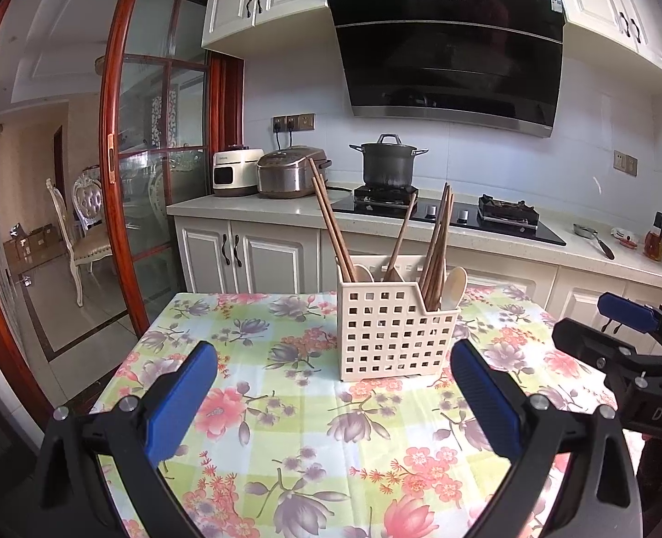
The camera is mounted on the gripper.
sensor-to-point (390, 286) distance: 29.8cm
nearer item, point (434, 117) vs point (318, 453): point (318, 453)
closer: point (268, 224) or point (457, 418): point (457, 418)
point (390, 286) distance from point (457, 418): 18.7cm
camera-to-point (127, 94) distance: 87.7cm
